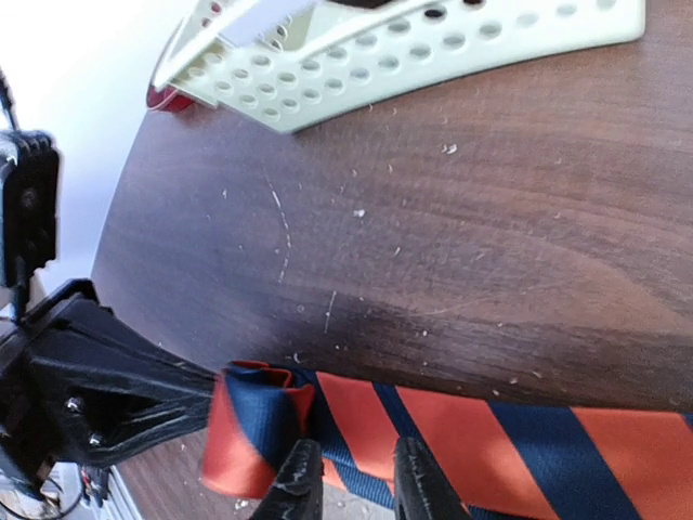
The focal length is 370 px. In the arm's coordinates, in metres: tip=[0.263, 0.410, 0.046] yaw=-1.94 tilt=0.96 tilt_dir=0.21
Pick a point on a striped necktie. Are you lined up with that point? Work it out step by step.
Striped necktie: at (515, 460)
Spot straight below the gripper: (416, 439)
Error right in the image ≈ 0.038 m
Error up in the image ≈ -0.005 m
Image right, in the arm's axes = (cos(yaw), sin(yaw)) = (cos(-1.94), sin(-1.94)) = (-0.361, -0.933)
Image up, in the arm's axes = (-sin(yaw), cos(yaw)) = (0.933, -0.361)
Move = error right × image right + error up × image up = 0.038 × (-0.361, -0.933) + (-0.005) × (0.933, -0.361) = (-0.018, -0.034) m
New position = tip + move = (0.263, 0.410) + (-0.018, -0.034) = (0.245, 0.376) m
Length of the move = √((-0.018)² + (-0.034)²) = 0.038 m
Lined up (within 0.02 m)? 0.038 ≥ 0.02, so no
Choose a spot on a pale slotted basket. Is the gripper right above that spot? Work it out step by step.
Pale slotted basket: at (336, 59)
Spot straight below the gripper: (416, 439)
Error right in the image ≈ 0.000 m
Error up in the image ≈ 0.142 m
Image right, in the arm's axes = (cos(yaw), sin(yaw)) = (cos(-1.94), sin(-1.94)) = (-0.361, -0.933)
Image up, in the arm's axes = (-sin(yaw), cos(yaw)) = (0.933, -0.361)
Move = error right × image right + error up × image up = 0.000 × (-0.361, -0.933) + 0.142 × (0.933, -0.361) = (0.132, -0.051) m
New position = tip + move = (0.263, 0.410) + (0.132, -0.051) = (0.395, 0.359) m
Length of the move = √(0.132² + (-0.051)²) = 0.142 m
Lined up (within 0.02 m)? 0.142 ≥ 0.02, so no
